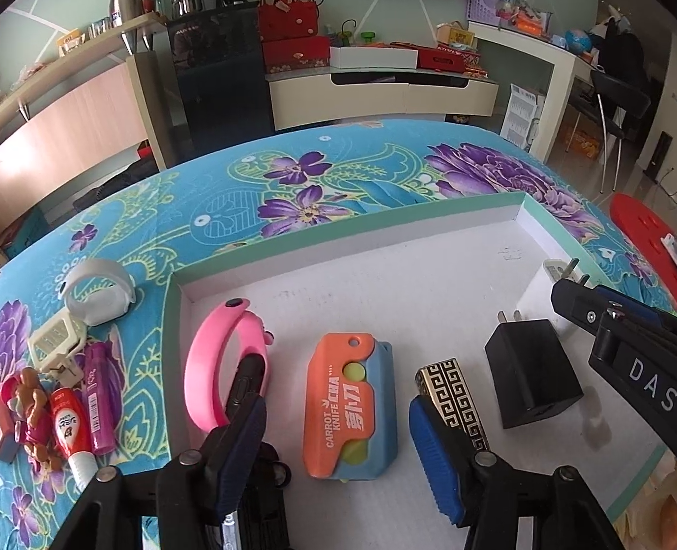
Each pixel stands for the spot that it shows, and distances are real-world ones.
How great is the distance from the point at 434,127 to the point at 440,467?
0.41 meters

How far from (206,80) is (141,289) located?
1.04 metres

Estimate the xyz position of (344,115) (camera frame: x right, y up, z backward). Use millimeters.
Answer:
(30, 730, -1235)

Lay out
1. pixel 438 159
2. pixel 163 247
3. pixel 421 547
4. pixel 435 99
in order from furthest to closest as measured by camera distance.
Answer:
pixel 435 99
pixel 438 159
pixel 163 247
pixel 421 547

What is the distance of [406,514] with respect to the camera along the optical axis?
0.10 m

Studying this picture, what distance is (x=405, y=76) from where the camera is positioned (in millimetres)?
1198

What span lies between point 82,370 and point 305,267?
185 mm

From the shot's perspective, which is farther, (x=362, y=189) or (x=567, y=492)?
(x=362, y=189)

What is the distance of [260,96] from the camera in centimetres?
100.9

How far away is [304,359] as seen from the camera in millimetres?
159

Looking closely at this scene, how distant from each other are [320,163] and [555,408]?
287 millimetres

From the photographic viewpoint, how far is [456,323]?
0.562 ft

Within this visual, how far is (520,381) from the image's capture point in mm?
118

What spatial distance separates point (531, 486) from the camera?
0.182 ft

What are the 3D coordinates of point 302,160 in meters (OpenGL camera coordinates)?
(-0.037, 0.122, -0.302)

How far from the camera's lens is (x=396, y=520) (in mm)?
101

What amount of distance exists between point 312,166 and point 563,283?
0.25 m

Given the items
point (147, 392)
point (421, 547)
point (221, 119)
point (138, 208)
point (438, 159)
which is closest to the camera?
point (421, 547)

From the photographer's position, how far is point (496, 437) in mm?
123

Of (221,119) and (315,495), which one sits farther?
(221,119)

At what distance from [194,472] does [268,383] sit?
0.09 metres

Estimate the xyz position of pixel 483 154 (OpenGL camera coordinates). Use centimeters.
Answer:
(17.9, 15.7, -32.7)

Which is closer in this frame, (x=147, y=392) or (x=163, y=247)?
(x=147, y=392)
